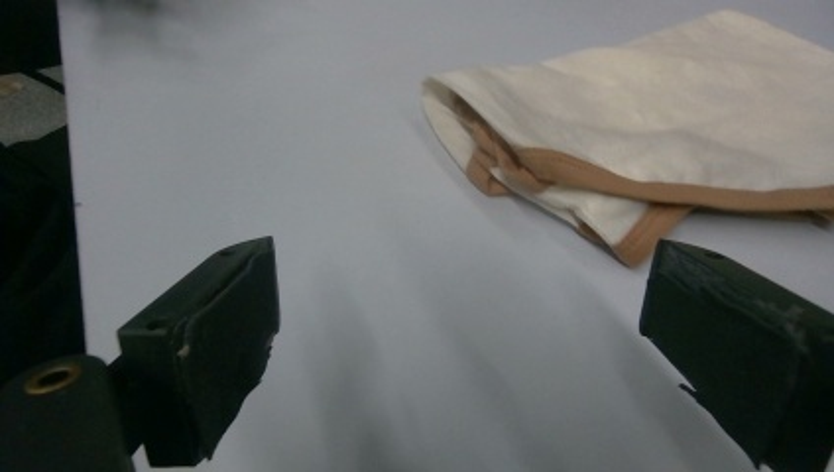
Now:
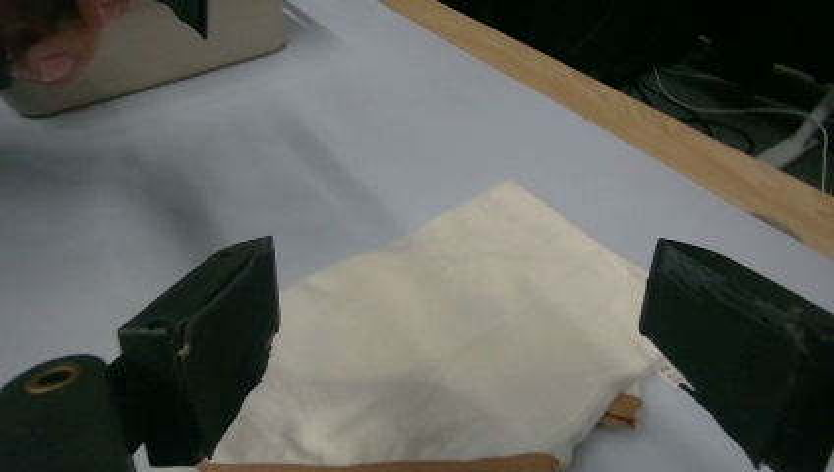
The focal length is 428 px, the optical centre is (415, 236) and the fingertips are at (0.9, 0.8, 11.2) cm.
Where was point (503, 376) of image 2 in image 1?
[773, 140]
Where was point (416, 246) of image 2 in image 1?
[645, 47]
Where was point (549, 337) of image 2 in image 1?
[812, 119]
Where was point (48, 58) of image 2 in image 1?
out of view
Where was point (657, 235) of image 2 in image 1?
out of view
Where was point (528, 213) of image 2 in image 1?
[754, 34]
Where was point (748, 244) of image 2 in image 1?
out of view
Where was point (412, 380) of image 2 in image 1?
[679, 135]
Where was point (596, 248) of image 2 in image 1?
out of view
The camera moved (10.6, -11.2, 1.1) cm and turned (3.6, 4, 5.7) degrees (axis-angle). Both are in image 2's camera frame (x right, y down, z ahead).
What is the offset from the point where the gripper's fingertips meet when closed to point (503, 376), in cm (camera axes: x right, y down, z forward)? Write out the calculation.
In image 1: (773, 140)
Lens distortion: small
With the camera's turn undone = (773, 140) rotated by (-3.6, -4, -5.7) degrees = (712, 141)
Parallax in y = 141 - 376 = -235 px
Pixels from centre = 141 - 236 = -95 px
Depth = (focal length × move down - pixels from centre × move ahead) / parallax = (428 × (-11.2) - (-95) × 1.1) / (-235) = (-4793.6 - (-104.5)) / (-235) = -4689.1 / (-235) = 20.0 cm
Right of the camera = (x - centre x) × depth / focal length = (503 - 415) × 20.0 / 428 = 4.1 cm
Down from the camera = (y - centre y) × depth / focal length = (376 - 236) × 20.0 / 428 = 6.5 cm
From the fingertips = (right, down, depth) - fingertips = (4.1, 6.5, 20.0) - (0.9, 0.8, 11.2) = (3.2, 5.7, 8.8) cm
Would closing now pinch that exact spot? no
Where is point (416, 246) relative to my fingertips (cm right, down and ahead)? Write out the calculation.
In image 1: (645, 47)
Lens distortion: small
With the camera's turn undone = (645, 47) rotated by (-3.6, -4, -5.7) degrees = (585, 65)
Parallax in y = 65 - 246 = -181 px
Pixels from centre = 65 - 236 = -171 px
Depth = (focal length × move down - pixels from centre × move ahead) / parallax = (428 × (-11.2) - (-171) × 1.1) / (-181) = (-4793.6 - (-188.1)) / (-181) = -4605.5 / (-181) = 25.4 cm
Right of the camera = (x - centre x) × depth / focal length = (416 - 415) × 25.4 / 428 = 0.1 cm
Down from the camera = (y - centre y) × depth / focal length = (246 - 236) × 25.4 / 428 = 0.6 cm
From the fingertips = (right, down, depth) - fingertips = (0.1, 0.6, 25.4) - (0.9, 0.8, 11.2) = (-0.8, -0.2, 14.2) cm
Would closing now pinch that exact spot? no
